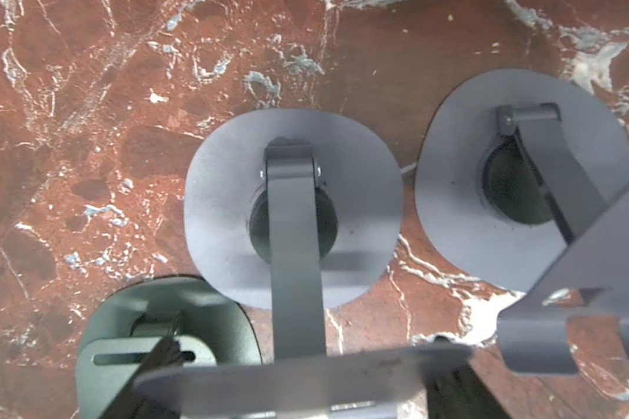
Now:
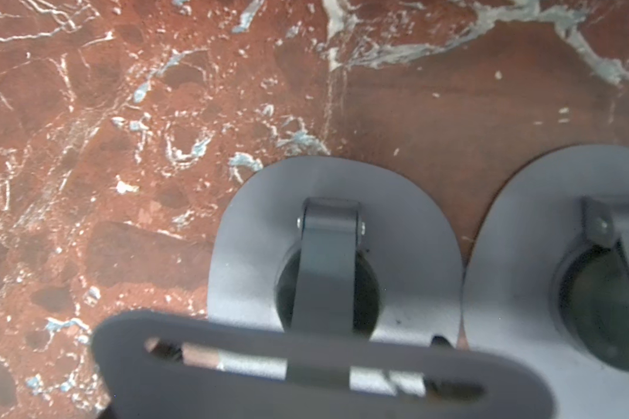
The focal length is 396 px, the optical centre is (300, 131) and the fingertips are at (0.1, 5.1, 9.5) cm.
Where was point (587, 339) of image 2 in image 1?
[501, 204]
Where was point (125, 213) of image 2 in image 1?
[157, 119]
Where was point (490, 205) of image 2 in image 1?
[436, 111]
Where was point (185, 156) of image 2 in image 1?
[208, 74]
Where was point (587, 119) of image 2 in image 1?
[511, 51]
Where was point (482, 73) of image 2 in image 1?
[439, 16]
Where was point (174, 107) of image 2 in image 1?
[200, 35]
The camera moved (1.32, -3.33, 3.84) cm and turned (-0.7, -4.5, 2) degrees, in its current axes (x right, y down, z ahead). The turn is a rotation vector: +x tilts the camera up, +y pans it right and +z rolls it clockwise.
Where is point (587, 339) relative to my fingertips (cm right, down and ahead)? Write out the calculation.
Same point in image 1: (501, 204)
Lens distortion: small
With the camera's turn undone = (501, 204) rotated by (0.7, 4.5, -2) degrees = (544, 194)
Parallax in y = 194 - 339 = -145 px
Pixels from centre = 194 - 131 = 63 px
Depth = (focal length × move down - pixels from centre × move ahead) / parallax = (396 × (-3.33) - 63 × 3.84) / (-145) = (-1318.68 - 241.92) / (-145) = -1560.6 / (-145) = 10.8 cm
Right of the camera ≈ 7.8 cm
Down from the camera ≈ 5.3 cm
From the fingertips = (right, down, depth) - fingertips = (7.8, 5.3, 10.8) - (0.1, 5.1, 9.5) = (7.7, 0.2, 1.3) cm
Would closing now pinch that exact spot? no
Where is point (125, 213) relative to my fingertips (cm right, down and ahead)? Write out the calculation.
Same point in image 1: (157, 119)
Lens distortion: small
With the camera's turn undone = (157, 119) rotated by (0.7, 4.5, -2) degrees = (191, 119)
Parallax in y = 119 - 213 = -94 px
Pixels from centre = 119 - 131 = -12 px
Depth = (focal length × move down - pixels from centre × move ahead) / parallax = (396 × (-3.33) - (-12) × 3.84) / (-94) = (-1318.68 - (-46.08)) / (-94) = -1272.6 / (-94) = 13.5 cm
Right of the camera ≈ -6.0 cm
Down from the camera ≈ 2.6 cm
From the fingertips = (right, down, depth) - fingertips = (-6.0, 2.6, 13.5) - (0.1, 5.1, 9.5) = (-6.1, -2.5, 4.0) cm
Would closing now pinch that exact spot? no
